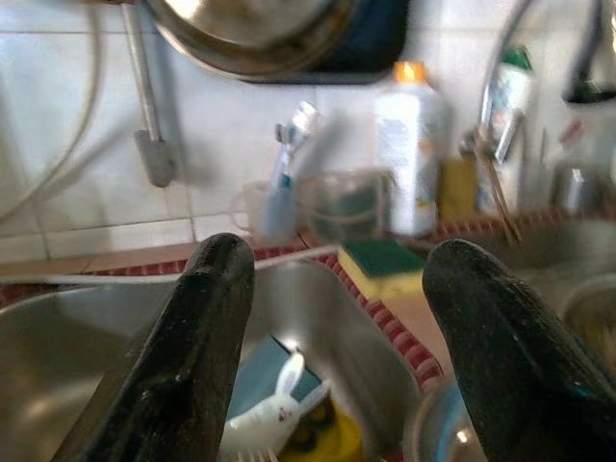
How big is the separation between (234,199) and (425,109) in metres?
0.288

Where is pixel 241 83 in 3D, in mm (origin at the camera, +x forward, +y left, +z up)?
(516, 93, 194)

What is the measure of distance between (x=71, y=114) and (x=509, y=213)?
63.3cm

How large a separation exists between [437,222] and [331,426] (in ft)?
1.136

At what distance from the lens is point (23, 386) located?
16.92 inches

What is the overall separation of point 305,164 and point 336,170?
4.9 cm

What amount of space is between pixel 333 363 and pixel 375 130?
31.5 centimetres

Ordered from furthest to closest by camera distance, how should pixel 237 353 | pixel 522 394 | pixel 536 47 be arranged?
pixel 536 47, pixel 237 353, pixel 522 394

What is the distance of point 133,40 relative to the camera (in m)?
0.441

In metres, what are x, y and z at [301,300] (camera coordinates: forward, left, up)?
(0.513, 0.012, -0.095)

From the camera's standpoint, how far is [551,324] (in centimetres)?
6.6

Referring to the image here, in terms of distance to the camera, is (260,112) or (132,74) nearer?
(132,74)

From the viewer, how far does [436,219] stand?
0.598 meters

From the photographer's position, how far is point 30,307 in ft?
1.422

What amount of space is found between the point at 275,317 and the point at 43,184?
1.098ft

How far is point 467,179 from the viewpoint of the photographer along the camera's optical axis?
24.15 inches

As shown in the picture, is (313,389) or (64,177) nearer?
(313,389)

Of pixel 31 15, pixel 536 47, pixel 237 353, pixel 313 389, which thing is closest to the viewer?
pixel 237 353

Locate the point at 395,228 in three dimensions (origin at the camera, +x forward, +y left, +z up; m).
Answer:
(0.546, -0.118, 0.000)

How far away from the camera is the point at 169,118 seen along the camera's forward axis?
505 mm

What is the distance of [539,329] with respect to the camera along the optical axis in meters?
0.065

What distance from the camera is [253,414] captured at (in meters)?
0.335

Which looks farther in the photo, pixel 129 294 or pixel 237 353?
pixel 129 294
